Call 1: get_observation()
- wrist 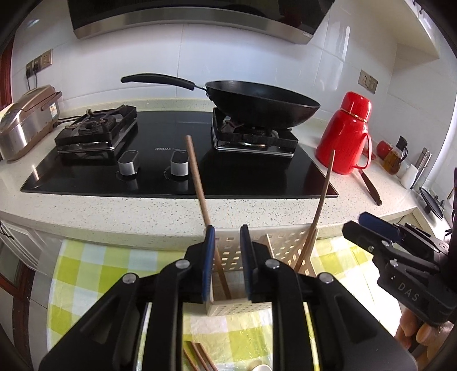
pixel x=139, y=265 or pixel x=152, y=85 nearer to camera Pixel x=139, y=265
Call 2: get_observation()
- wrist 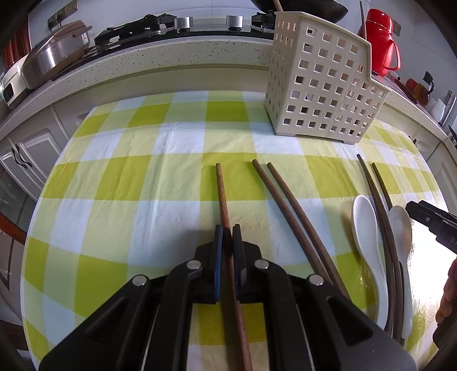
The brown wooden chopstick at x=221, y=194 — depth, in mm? 151 mm
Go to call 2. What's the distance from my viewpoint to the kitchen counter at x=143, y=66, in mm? 196 mm
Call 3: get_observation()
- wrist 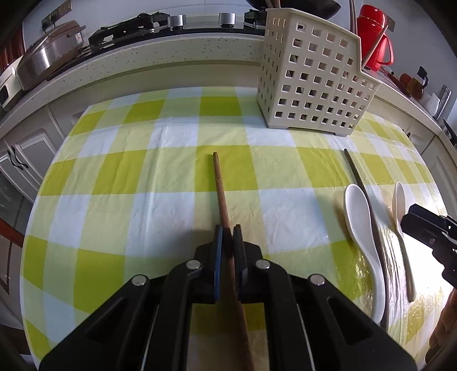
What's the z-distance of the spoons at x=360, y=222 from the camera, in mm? 129 mm
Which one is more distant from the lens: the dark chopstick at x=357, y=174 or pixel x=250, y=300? The dark chopstick at x=357, y=174
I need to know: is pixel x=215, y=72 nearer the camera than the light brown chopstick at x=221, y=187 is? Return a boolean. False
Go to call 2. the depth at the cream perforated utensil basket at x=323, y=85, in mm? 140 mm
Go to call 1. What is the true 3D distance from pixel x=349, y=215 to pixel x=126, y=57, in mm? 902 mm
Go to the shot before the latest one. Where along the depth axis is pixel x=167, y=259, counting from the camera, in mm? 119 mm
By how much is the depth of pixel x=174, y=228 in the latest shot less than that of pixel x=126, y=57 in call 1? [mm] 338 mm
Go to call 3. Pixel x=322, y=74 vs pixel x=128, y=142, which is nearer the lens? Pixel x=322, y=74
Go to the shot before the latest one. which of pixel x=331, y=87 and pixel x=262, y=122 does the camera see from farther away Pixel x=262, y=122
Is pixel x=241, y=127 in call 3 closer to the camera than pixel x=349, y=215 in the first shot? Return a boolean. True
